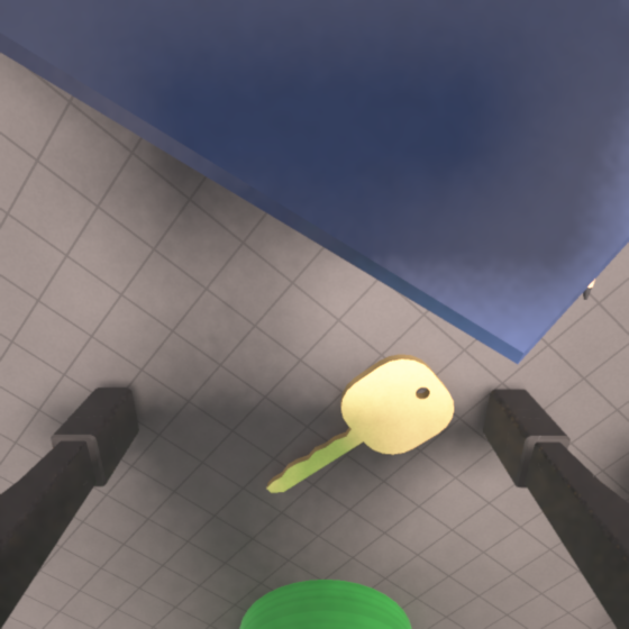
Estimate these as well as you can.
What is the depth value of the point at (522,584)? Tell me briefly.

141 mm, roughly.

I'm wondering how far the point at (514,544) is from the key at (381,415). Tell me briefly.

Around 71 mm, point to point.

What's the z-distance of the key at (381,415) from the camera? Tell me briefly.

112 mm, roughly.

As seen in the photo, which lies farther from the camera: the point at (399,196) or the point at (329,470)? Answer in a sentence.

The point at (329,470) is further.

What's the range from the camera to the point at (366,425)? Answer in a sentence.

The point at (366,425) sits about 113 mm away.

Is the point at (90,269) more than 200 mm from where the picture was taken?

No

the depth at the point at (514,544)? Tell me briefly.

134 mm.

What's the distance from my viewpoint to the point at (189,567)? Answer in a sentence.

It's 140 mm away.

